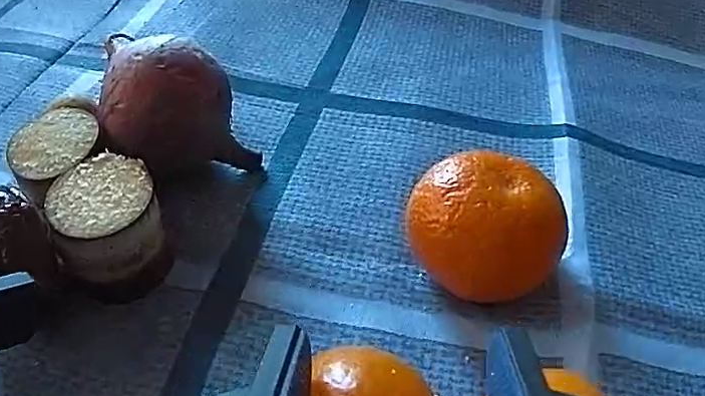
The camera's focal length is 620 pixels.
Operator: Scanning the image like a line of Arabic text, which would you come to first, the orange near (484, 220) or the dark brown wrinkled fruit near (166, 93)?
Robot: the orange
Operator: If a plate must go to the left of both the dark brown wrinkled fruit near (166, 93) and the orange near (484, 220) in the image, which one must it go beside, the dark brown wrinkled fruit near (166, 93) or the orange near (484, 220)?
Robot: the dark brown wrinkled fruit
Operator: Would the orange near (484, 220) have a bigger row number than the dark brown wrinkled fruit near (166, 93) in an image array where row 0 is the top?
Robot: yes
